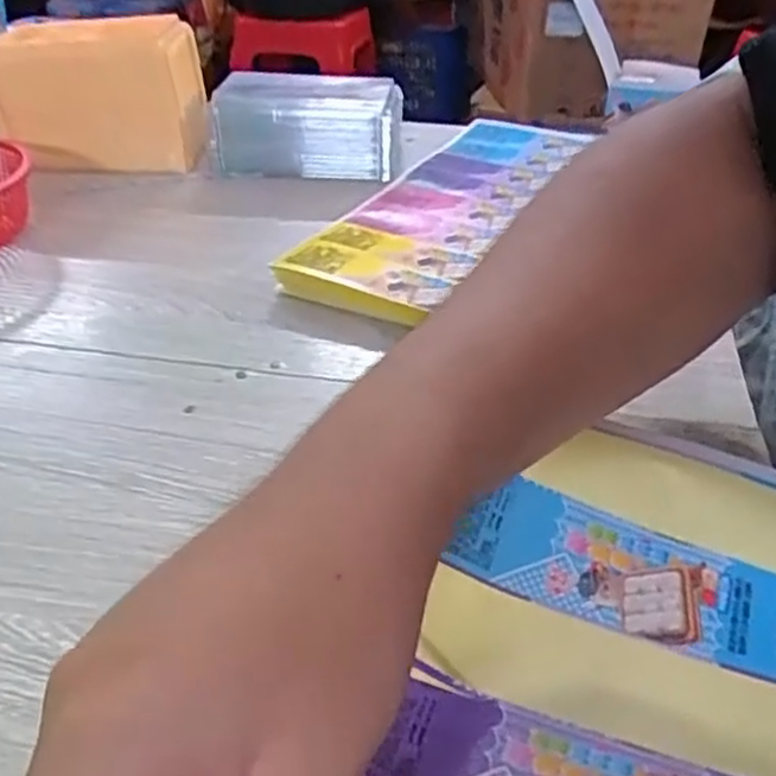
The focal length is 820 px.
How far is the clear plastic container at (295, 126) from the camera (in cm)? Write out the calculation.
Endpoints: (211, 121), (401, 130)
Actual size ~ 14.5 cm
Size in the image = sqrt((401 - 211)**2 + (130 - 121)**2) = 190 px
Distance = focal length * actual size / size in the image = 820 * 14.5 / 190 = 62.6 cm
